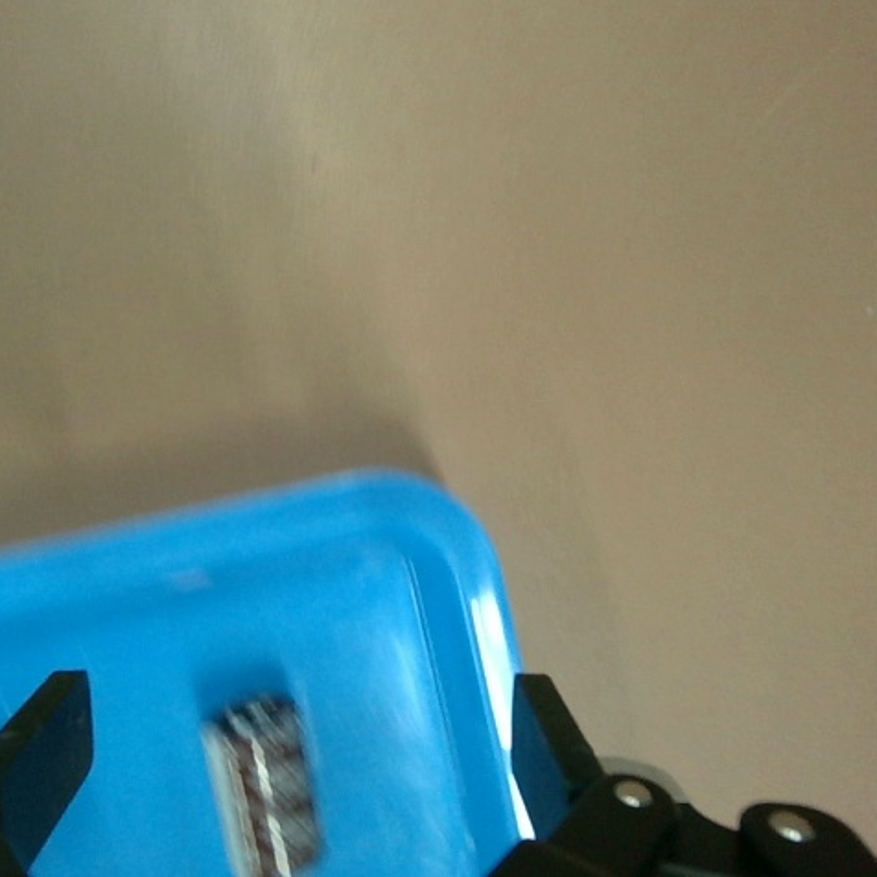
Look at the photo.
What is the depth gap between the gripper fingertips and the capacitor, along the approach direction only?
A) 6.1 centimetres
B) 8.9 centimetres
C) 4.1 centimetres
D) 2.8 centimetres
A
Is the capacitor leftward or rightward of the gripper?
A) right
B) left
B
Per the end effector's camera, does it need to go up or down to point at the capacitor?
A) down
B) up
A
